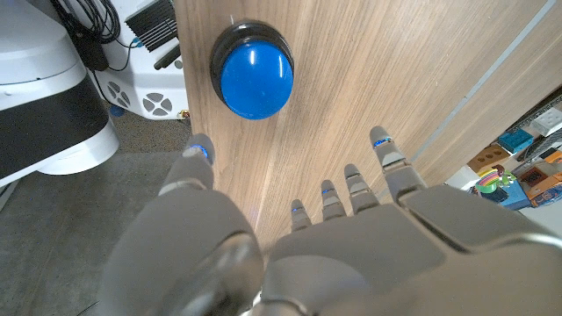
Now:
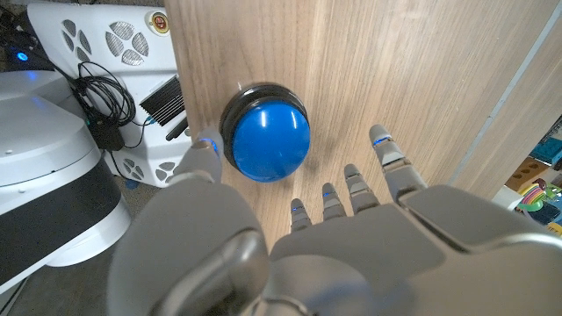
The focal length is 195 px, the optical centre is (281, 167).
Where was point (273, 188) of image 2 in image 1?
[256, 128]
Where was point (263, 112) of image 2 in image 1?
[253, 50]
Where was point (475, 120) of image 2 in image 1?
[451, 98]
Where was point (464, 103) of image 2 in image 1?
[444, 78]
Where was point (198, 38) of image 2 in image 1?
out of view
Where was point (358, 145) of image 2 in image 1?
[339, 101]
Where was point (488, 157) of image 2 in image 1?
[457, 136]
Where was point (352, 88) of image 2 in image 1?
[340, 42]
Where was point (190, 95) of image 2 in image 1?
[184, 21]
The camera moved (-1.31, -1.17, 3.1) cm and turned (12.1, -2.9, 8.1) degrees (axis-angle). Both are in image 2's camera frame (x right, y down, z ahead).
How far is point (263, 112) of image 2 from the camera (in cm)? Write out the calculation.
Same point in image 1: (253, 50)
Lens distortion: small, but non-square pixels can throw off triangulation
Depth by eye ≈ 15.7 cm
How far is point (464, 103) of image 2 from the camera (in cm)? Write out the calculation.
Same point in image 1: (444, 78)
Lens distortion: small, but non-square pixels can throw off triangulation
Depth by eye ≈ 28.6 cm
